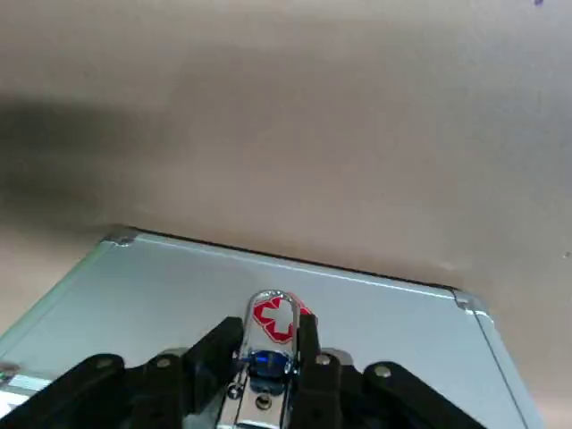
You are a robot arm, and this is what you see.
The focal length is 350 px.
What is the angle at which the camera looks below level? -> roughly 60 deg
